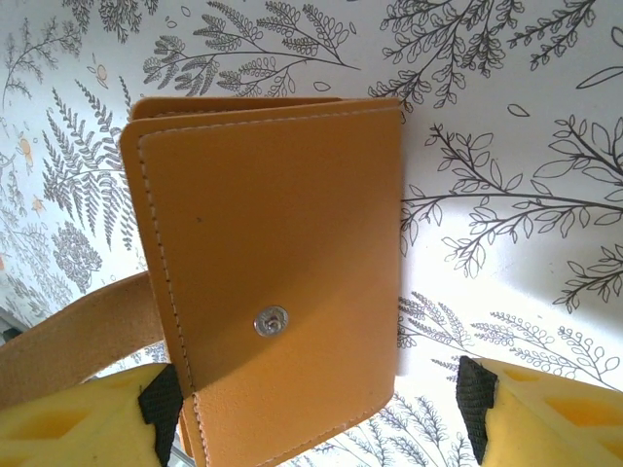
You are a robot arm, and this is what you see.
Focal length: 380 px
With respect to the fingers, the card holder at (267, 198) is located on the left.
Only counting the approach direction, the card holder is forward of the fingertip plane by 1.7 centimeters.
